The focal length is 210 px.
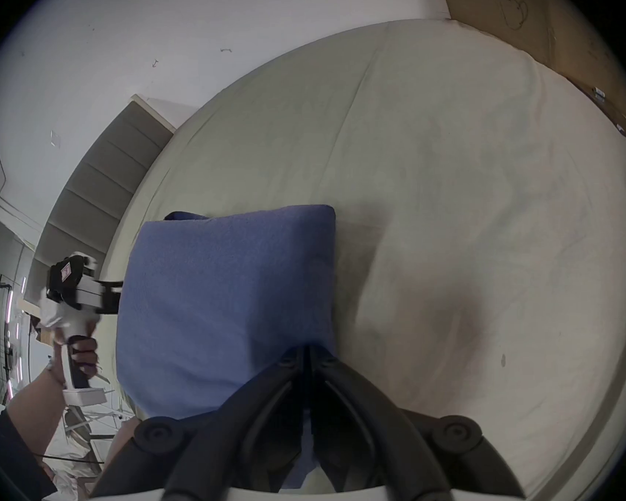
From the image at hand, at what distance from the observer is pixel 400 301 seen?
0.321ft

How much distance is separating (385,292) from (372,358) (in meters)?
0.034

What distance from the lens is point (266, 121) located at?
0.265 metres

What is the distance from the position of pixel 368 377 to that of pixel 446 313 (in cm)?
5.0

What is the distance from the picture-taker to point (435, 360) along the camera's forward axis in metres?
0.078

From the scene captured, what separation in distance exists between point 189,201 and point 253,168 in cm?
12.4

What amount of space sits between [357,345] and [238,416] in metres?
0.067

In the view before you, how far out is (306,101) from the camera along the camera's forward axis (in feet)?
0.791

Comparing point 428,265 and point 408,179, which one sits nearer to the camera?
point 428,265

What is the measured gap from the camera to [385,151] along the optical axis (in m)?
0.143

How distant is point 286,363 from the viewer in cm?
8.4

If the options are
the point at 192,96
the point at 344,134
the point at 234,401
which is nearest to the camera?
the point at 234,401

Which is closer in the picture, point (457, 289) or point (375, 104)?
point (457, 289)

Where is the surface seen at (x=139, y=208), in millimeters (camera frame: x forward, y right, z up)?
(473, -513, 134)

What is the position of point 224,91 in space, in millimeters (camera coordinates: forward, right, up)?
(716, -388, 731)

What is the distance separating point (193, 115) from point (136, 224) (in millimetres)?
817

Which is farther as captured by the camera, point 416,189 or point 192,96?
point 192,96

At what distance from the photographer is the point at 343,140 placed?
0.551 ft

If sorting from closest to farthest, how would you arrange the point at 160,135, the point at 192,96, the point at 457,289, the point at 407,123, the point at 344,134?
the point at 457,289
the point at 407,123
the point at 344,134
the point at 192,96
the point at 160,135

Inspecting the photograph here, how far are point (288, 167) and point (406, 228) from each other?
0.122 meters

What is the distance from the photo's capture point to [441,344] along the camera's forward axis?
0.080m

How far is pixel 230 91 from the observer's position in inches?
24.34

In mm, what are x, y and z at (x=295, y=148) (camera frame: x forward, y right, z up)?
(195, -17, 103)
